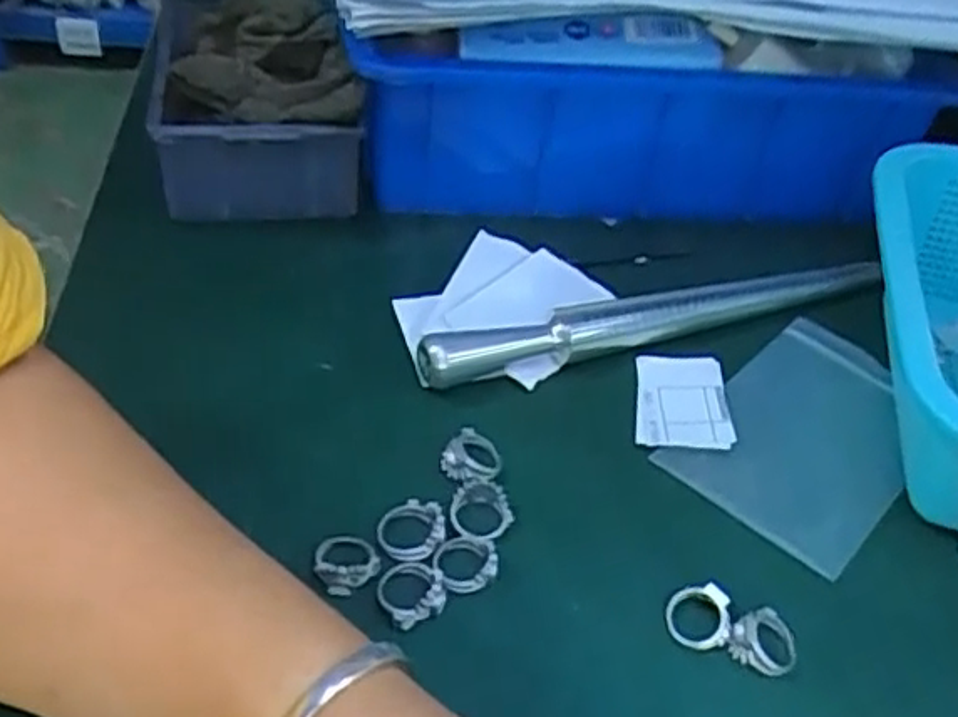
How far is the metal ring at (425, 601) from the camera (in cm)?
32.5
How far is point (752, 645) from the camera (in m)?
0.317
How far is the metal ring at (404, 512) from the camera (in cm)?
34.1
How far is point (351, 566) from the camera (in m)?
0.328
